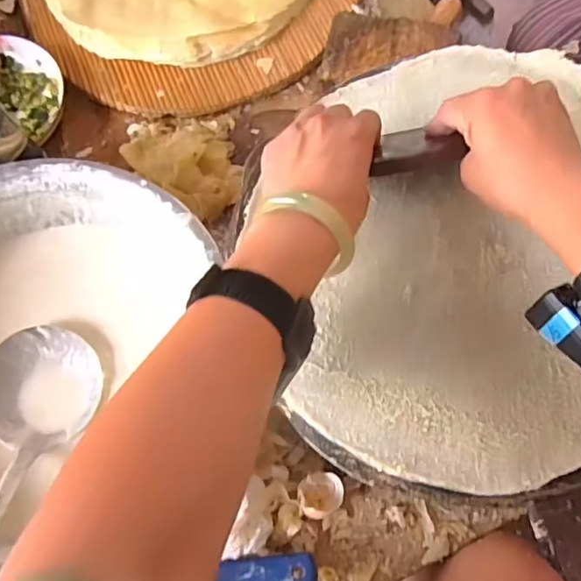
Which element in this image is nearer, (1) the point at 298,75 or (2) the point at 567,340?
(2) the point at 567,340

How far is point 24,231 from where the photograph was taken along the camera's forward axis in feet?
1.91

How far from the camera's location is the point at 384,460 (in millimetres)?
368

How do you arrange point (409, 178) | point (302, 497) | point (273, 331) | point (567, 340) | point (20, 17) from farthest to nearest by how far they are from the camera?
1. point (20, 17)
2. point (302, 497)
3. point (409, 178)
4. point (567, 340)
5. point (273, 331)

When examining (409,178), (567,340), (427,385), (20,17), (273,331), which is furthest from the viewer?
(20,17)

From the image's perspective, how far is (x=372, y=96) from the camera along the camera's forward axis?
48.2 cm

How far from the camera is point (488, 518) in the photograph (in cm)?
47.9

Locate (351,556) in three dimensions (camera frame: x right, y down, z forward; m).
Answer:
(0.057, 0.243, 0.478)

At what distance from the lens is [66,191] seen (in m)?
0.54

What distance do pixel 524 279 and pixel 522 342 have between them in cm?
4.8

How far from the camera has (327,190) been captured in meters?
0.35

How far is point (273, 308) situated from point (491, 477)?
0.20 metres

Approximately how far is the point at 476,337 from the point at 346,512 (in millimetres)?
217

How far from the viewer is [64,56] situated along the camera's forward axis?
2.312 ft

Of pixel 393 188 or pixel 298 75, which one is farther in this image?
pixel 298 75

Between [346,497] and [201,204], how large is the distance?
0.34 metres

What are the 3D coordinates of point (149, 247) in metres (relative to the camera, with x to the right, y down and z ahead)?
(-0.129, -0.037, 0.526)

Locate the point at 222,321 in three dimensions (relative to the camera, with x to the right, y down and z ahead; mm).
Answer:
(-32, 16, 269)

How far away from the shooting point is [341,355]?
1.305 ft

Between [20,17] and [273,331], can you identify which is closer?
[273,331]

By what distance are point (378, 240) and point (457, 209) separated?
0.07m

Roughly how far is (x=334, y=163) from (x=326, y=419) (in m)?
0.17

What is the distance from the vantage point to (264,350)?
0.910 ft
